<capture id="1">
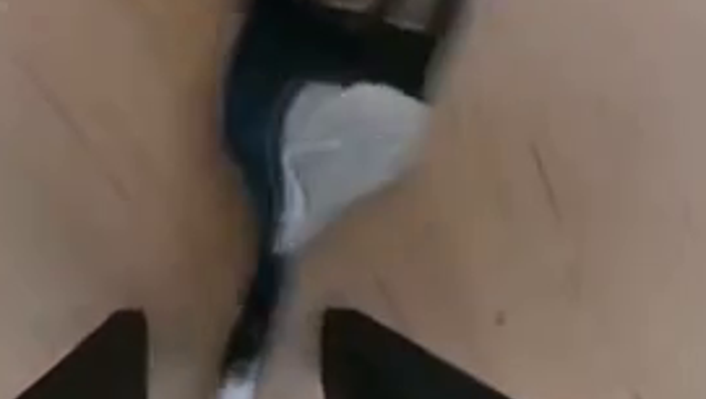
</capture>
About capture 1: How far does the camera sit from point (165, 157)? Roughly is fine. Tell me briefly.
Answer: Estimated at 10 centimetres.
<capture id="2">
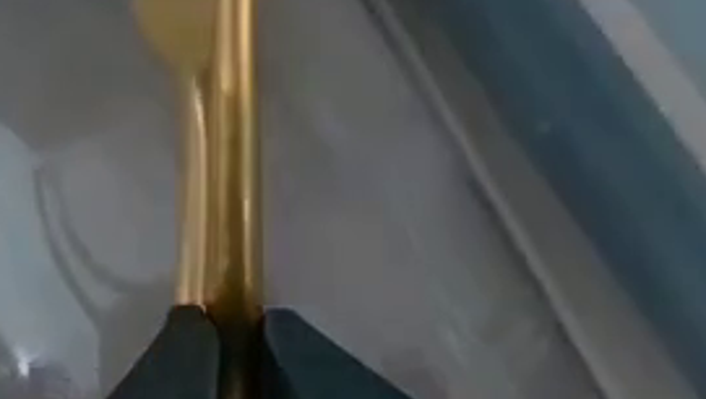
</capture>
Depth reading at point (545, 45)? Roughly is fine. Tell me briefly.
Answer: Looks like 18 centimetres.
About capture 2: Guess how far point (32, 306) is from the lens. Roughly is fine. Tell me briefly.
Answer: The depth is 18 centimetres.
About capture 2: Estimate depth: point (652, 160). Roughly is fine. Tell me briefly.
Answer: I'd estimate 18 centimetres.
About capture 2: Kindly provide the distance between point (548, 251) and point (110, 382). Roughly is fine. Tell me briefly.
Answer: Roughly 10 centimetres in a straight line.
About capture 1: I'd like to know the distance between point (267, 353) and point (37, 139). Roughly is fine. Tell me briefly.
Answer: I'd say 4 centimetres.
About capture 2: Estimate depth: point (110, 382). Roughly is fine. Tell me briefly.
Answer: Somewhere near 18 centimetres.
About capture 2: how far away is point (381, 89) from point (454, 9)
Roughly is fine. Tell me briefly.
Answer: Approximately 2 centimetres.
